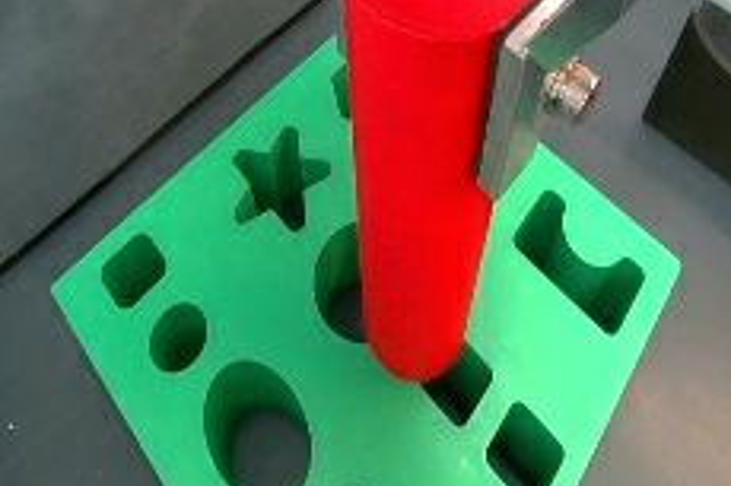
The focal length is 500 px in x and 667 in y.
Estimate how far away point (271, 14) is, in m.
0.399
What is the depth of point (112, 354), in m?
0.230
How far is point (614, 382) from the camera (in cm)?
23.2
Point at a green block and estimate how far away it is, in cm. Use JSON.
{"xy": [208, 306], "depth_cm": 24.2}
